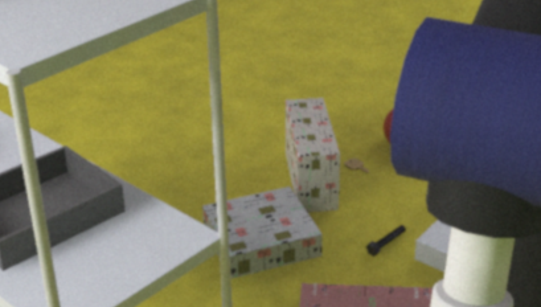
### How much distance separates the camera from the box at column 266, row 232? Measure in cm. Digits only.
133

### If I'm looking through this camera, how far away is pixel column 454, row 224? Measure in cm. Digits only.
60

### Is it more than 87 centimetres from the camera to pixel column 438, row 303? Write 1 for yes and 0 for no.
0

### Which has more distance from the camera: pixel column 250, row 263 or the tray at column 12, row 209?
pixel column 250, row 263

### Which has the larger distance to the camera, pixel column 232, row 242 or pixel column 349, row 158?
pixel column 349, row 158

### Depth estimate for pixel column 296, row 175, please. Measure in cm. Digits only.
141

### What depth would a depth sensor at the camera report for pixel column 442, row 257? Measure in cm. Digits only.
130

